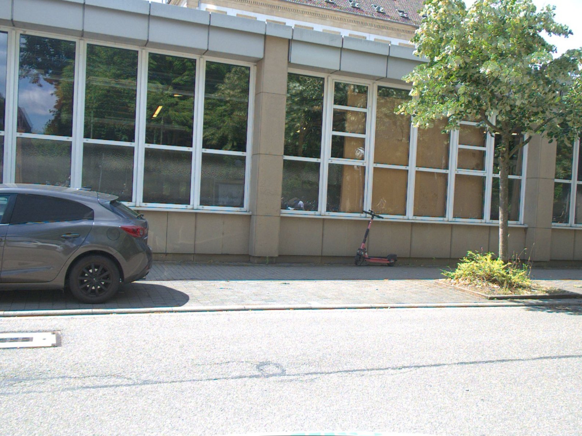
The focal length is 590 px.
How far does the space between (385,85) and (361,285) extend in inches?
211

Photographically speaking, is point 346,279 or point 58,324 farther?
point 346,279

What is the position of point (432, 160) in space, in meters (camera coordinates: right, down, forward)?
(3.53, -1.37, 14.57)

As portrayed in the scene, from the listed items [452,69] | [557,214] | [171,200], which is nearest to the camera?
[452,69]

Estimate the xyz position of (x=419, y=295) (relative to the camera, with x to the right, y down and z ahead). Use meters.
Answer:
(2.22, 1.27, 10.10)

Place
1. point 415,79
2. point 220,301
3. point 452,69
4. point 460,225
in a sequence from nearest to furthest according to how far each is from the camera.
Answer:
1. point 220,301
2. point 452,69
3. point 415,79
4. point 460,225

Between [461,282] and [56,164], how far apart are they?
813 centimetres

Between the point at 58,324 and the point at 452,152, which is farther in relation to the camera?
the point at 452,152

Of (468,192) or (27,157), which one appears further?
(468,192)

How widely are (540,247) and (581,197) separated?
2.44 metres

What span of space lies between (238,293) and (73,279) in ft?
8.32

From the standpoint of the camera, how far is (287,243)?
13049mm

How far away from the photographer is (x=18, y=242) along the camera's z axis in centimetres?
748

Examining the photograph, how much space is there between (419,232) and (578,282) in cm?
368

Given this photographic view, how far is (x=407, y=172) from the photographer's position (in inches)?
563

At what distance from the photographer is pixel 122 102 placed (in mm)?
29502

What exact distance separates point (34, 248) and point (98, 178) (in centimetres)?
443

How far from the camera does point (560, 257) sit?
1591 cm

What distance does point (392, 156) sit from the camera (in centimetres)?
1417

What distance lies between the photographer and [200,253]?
12366 millimetres

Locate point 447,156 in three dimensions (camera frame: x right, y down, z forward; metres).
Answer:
(3.98, -1.49, 14.77)

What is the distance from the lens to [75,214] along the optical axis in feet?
25.8

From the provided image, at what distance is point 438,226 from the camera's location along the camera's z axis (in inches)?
569
